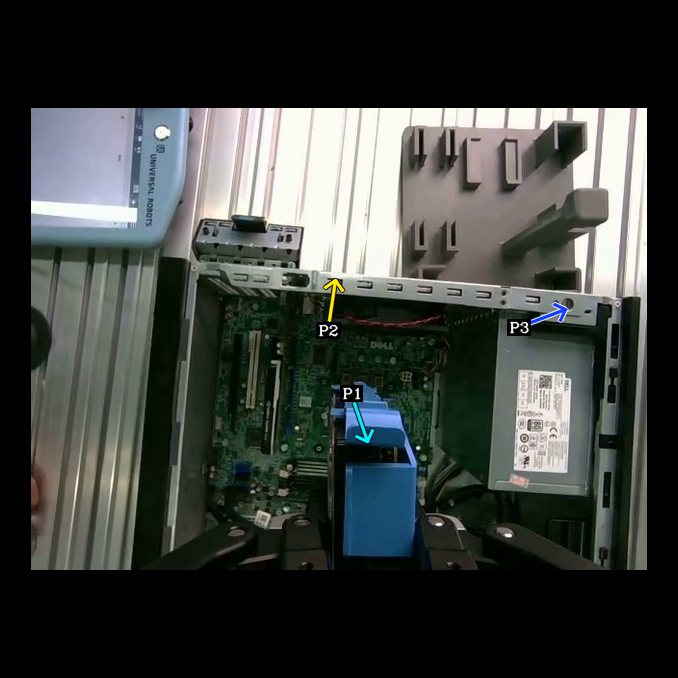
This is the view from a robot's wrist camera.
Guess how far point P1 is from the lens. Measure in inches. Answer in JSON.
{"value_in": 4.4}
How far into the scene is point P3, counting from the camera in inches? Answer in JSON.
{"value_in": 11.1}
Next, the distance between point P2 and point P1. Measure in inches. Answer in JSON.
{"value_in": 7.2}
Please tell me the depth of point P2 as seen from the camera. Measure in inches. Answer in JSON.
{"value_in": 10.9}
